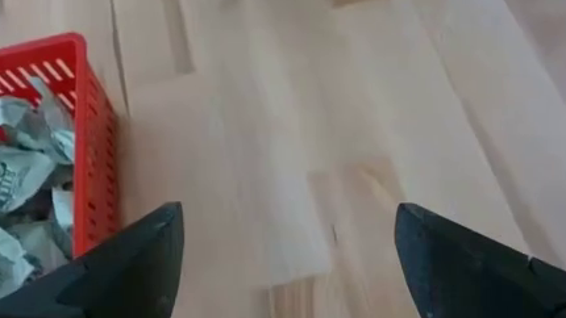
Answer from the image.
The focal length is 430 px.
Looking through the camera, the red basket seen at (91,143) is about 7.5 inches away.
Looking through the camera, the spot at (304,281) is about 8.1 inches away.
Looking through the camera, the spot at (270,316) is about 7.9 inches away.
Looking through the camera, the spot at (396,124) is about 8.8 inches away.
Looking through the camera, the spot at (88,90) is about 7.5 inches away.
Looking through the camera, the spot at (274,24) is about 9.9 inches away.
